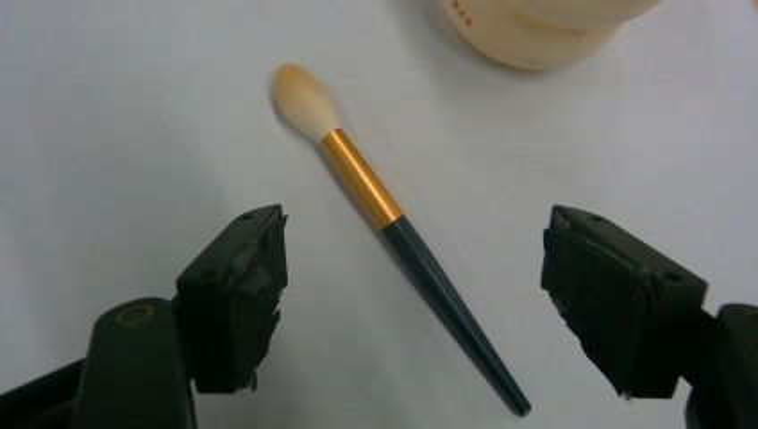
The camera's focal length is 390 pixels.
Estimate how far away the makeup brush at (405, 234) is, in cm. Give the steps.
True size ~ 15.3 cm
Edge pixels: (279, 70), (496, 352)
Size in pixels = sqrt((496 - 279)**2 + (352 - 70)**2) = 356 px
Distance = focal length * true size / size in pixels = 390 * 15.3 / 356 = 16.8 cm
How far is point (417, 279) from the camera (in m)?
0.168
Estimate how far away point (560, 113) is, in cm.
20.0
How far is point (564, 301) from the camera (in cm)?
9.1
